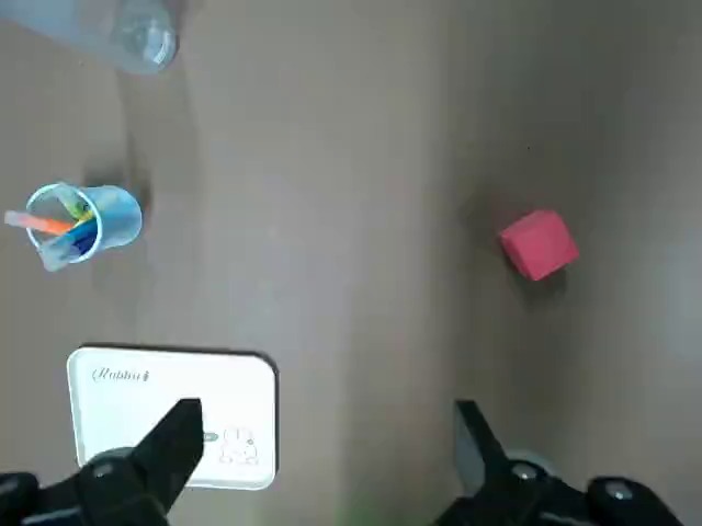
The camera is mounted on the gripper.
Along the tool axis, the red block @ <540, 246> sits beyond the tool tip by 35.6 centimetres.
The side of the gripper that the red block @ <540, 246> is on is the right.
The gripper, to aim squarely at the red block @ <540, 246>, must move in the image up.
